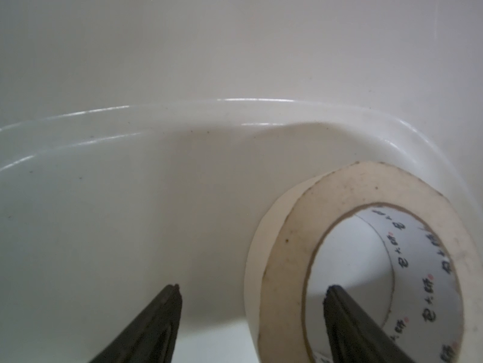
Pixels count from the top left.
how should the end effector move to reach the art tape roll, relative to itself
Right: 6.9 cm, up: 1.2 cm and forward: 4.0 cm
